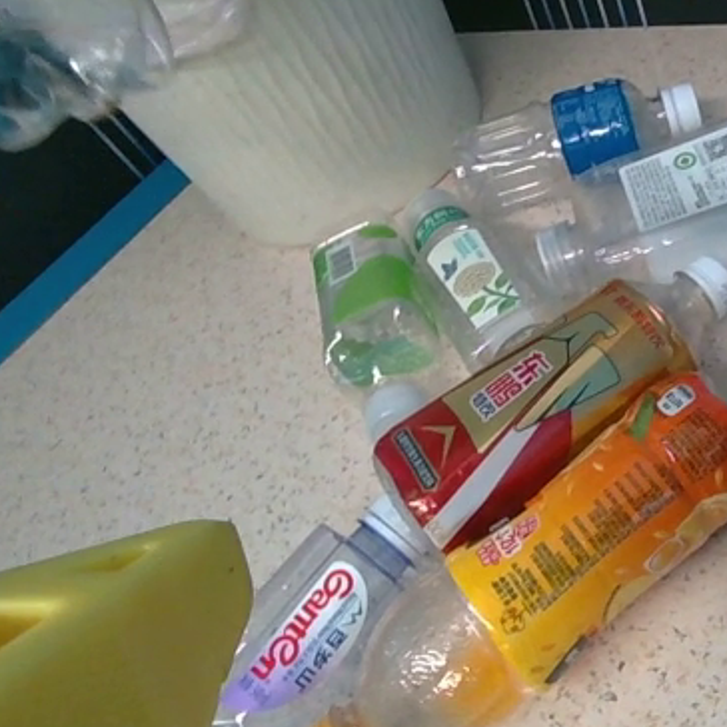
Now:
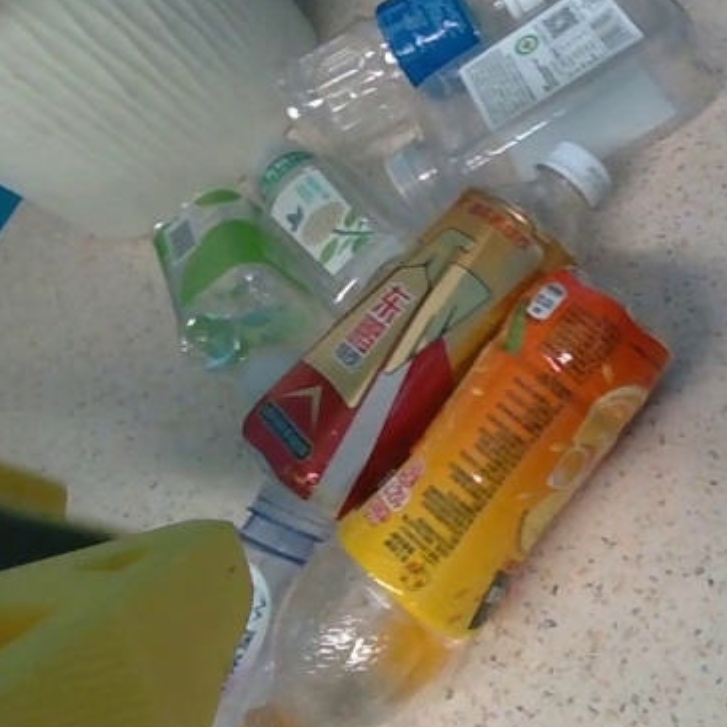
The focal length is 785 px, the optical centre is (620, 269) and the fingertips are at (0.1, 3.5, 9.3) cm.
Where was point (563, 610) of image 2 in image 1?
[626, 687]
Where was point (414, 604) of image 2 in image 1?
[507, 646]
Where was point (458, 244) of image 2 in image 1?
[600, 329]
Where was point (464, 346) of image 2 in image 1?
[587, 421]
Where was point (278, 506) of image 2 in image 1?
[388, 524]
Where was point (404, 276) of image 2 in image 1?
[546, 346]
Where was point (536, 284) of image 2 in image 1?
[666, 382]
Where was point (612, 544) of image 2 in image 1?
[682, 636]
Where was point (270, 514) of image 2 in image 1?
[378, 530]
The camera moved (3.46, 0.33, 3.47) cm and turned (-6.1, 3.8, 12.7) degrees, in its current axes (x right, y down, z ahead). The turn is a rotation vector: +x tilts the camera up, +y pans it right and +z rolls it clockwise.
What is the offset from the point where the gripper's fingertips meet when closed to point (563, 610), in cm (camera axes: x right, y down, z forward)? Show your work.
In image 1: (626, 687)
Lens distortion: small
With the camera's turn undone = (626, 687) rotated by (6.1, -3.8, -12.7) degrees = (654, 580)
Parallax in x = 654 - 563 = 91 px
Pixels from centre = 654 - 620 = 34 px
Depth = (focal length * move right - pixels from centre * move ahead) / parallax = (785 * 3.46 - 34 * 3.47) / 91 = (2716.1 - 117.98) / 91 = 2598.12 / 91 = 28.6 cm
Right of the camera = (x - centre x) * depth / focal length = (563 - 620) * 28.6 / 785 = -2.1 cm
Down from the camera = (y - centre y) * depth / focal length = (610 - 269) * 28.6 / 785 = 12.4 cm
Offset = (right, down, depth) - fingertips = (-2.1, 12.4, 28.6) - (0.1, 3.5, 9.3) = (-2.2, 8.9, 19.3) cm
Would closing now pinch that exact spot? no
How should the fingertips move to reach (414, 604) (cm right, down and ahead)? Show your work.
In image 1: (507, 646)
Lens distortion: small
With the camera's turn undone = (507, 646) rotated by (6.1, -3.8, -12.7) degrees = (534, 571)
Parallax in x = 534 - 414 = 120 px
Pixels from centre = 534 - 620 = -86 px
Depth = (focal length * move right - pixels from centre * move ahead) / parallax = (785 * 3.46 - (-86) * 3.47) / 120 = (2716.1 - (-298.42)) / 120 = 3014.52 / 120 = 25.1 cm
Right of the camera = (x - centre x) * depth / focal length = (414 - 620) * 25.1 / 785 = -6.6 cm
Down from the camera = (y - centre y) * depth / focal length = (604 - 269) * 25.1 / 785 = 10.7 cm
Offset = (right, down, depth) - fingertips = (-6.6, 10.7, 25.1) - (0.1, 3.5, 9.3) = (-6.7, 7.2, 15.8) cm
Would closing now pinch that exact spot? no
